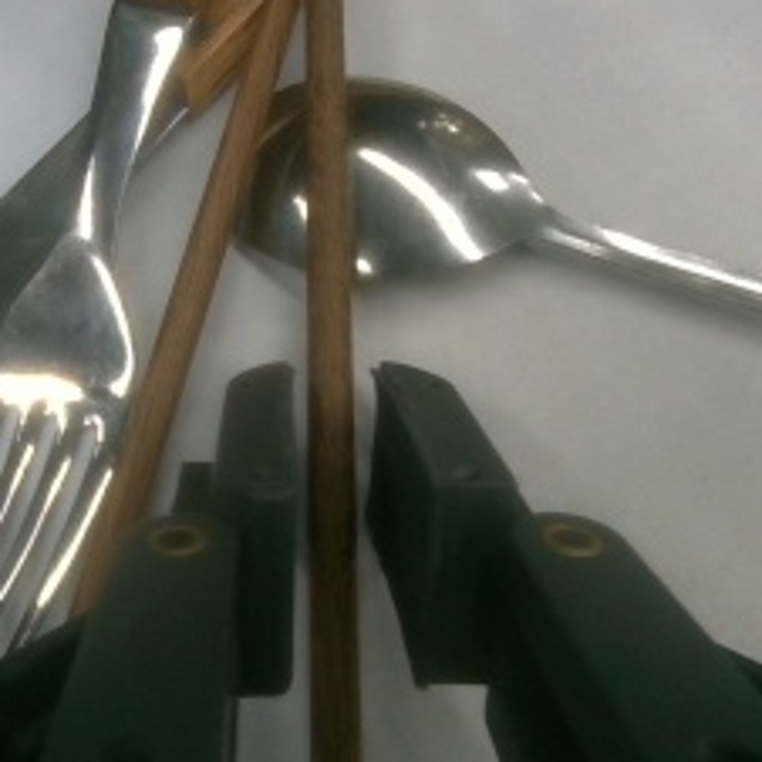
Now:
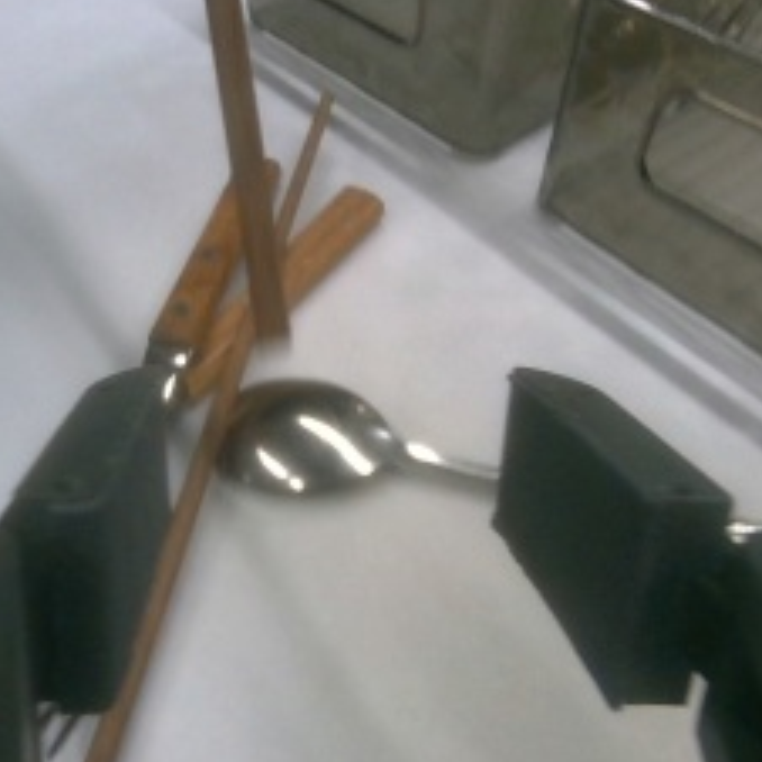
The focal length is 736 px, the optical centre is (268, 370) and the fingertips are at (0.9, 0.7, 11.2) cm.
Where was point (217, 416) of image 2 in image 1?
[237, 139]
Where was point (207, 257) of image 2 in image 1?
out of view
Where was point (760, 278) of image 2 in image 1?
out of view
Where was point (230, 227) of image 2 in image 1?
out of view
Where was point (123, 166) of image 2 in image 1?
out of view
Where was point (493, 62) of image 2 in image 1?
out of view
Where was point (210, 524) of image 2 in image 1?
[225, 321]
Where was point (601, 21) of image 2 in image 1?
out of view
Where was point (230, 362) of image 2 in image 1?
[261, 39]
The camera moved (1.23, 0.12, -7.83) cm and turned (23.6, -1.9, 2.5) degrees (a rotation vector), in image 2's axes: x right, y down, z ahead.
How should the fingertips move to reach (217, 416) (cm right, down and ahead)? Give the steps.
Same point in image 1: (237, 139)
Lens distortion: small
Without the rotation = (237, 139) rotated by (-23.6, 1.9, -2.5) degrees = (259, 451)
Shift in x = 259 - 217 = 42 px
Pixels from centre = 259 - 268 = -9 px
Depth = (focal length * move right - pixels from centre * move ahead) / shift = (736 * 1.23 - (-9) * (-7.83)) / 42 = (905.28 - 70.47) / 42 = 834.81 / 42 = 19.9 cm
Right of the camera = (x - centre x) * depth / focal length = (217 - 268) * 19.9 / 736 = -1.4 cm
Down from the camera = (y - centre y) * depth / focal length = (416 - 370) * 19.9 / 736 = 1.2 cm
Offset = (right, down, depth) - fingertips = (-1.4, 1.2, 19.9) - (0.9, 0.7, 11.2) = (-2.3, 0.5, 8.7) cm
Is that point where the fingertips would close? no
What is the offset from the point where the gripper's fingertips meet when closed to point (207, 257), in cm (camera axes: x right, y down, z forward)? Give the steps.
Same point in image 1: out of view, so can't triangulate
Estimated depth ≈ 22.5 cm
Right of the camera = (x - centre x) * depth / focal length = (207 - 268) * 22.5 / 736 = -1.9 cm
Down from the camera = (y - centre y) * depth / focal length = (257 - 370) * 22.5 / 736 = -3.5 cm
Offset = (right, down, depth) - fingertips = (-1.9, -3.5, 22.5) - (0.9, 0.7, 11.2) = (-2.8, -4.2, 11.3) cm
Is that point where the fingertips would close? no
